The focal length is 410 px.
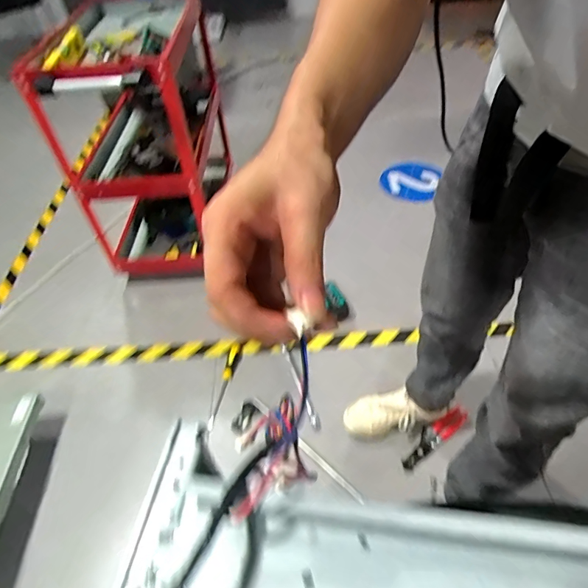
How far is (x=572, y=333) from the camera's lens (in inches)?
20.01

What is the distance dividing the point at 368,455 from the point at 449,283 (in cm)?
50.9

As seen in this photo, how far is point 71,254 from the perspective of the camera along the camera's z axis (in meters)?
1.551

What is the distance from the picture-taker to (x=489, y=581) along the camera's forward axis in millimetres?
191

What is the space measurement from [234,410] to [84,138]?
1.496m

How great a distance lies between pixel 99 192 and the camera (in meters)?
1.148

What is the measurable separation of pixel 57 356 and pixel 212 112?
913mm

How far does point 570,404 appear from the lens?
54.6 cm

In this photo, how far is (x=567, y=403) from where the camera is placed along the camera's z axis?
1.795 feet

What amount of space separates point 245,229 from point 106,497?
3.604 ft

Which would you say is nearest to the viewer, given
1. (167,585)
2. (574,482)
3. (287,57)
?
(167,585)

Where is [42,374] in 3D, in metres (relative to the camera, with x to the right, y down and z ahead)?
(-0.737, 0.235, 1.234)

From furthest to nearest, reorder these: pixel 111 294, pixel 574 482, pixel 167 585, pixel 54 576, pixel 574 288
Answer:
pixel 111 294 → pixel 574 482 → pixel 54 576 → pixel 574 288 → pixel 167 585

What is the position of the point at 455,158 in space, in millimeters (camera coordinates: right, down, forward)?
(227, -191, 575)

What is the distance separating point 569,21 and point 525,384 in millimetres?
495

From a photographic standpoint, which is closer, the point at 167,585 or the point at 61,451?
the point at 167,585

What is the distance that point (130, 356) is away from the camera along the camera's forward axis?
4.112 feet

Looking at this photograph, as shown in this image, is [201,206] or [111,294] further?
[111,294]

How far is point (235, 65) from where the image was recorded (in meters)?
2.490

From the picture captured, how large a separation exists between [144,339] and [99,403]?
222 millimetres

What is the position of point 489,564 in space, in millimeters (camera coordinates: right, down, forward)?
(91, 126, 196)

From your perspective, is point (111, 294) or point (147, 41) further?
point (111, 294)

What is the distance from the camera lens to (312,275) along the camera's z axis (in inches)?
8.28
